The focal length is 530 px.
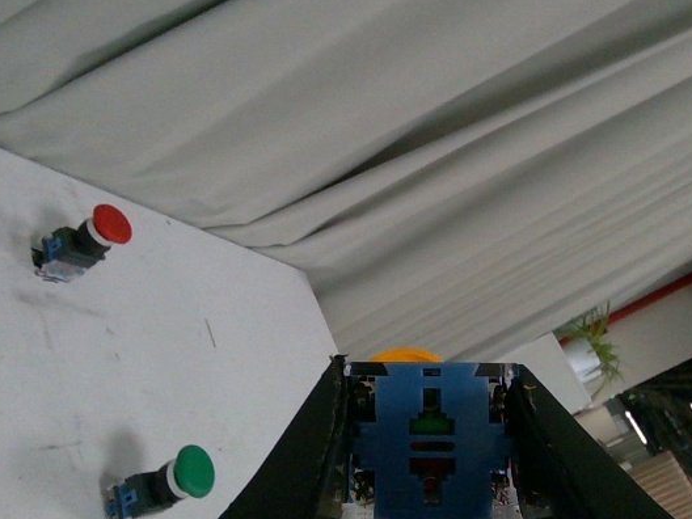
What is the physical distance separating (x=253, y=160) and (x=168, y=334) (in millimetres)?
215

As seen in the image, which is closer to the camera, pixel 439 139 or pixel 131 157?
pixel 131 157

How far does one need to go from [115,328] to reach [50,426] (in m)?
0.121

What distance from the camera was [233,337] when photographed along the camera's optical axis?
0.670m

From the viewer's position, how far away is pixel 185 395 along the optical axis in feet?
1.741

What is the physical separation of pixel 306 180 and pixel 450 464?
60.8cm

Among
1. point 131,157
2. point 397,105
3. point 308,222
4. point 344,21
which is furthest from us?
point 308,222

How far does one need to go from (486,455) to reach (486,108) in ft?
2.137

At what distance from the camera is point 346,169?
694 millimetres

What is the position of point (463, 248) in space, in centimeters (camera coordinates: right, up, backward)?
(21.5, 2.1, -94.7)

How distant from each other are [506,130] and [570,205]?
0.319 metres

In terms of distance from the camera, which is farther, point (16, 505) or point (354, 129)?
point (354, 129)

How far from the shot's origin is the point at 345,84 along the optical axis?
1.793ft

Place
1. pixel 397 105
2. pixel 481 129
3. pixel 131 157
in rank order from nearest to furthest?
pixel 131 157 → pixel 397 105 → pixel 481 129

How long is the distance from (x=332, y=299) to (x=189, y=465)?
621mm

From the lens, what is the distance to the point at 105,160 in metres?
0.530

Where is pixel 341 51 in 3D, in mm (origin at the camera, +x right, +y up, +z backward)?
(-4, 200, -501)

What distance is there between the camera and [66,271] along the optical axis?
0.458m

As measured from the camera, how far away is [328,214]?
76.0 centimetres

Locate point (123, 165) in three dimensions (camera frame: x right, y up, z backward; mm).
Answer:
(-227, 96, -545)

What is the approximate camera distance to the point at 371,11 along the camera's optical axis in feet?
1.509

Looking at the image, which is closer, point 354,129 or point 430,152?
point 354,129

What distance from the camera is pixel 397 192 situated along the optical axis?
2.589ft
